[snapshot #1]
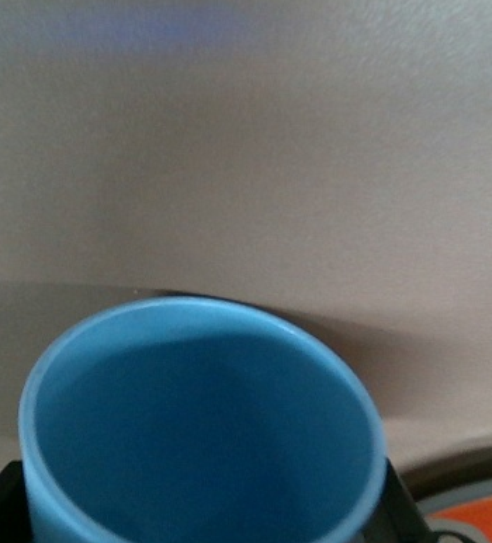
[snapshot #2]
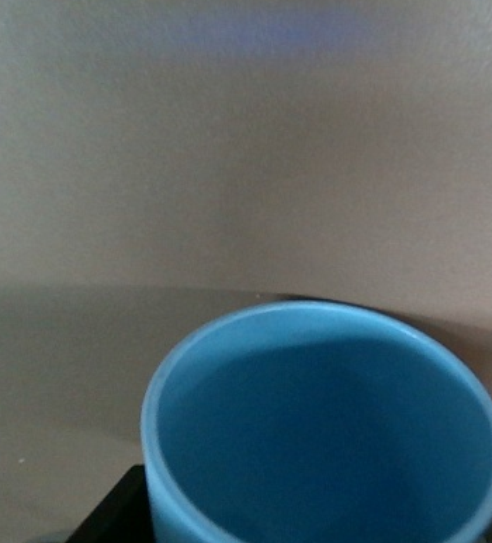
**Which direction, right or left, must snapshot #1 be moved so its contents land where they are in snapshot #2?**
Right

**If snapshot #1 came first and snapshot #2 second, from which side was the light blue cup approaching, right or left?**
Left

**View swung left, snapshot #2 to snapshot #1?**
No

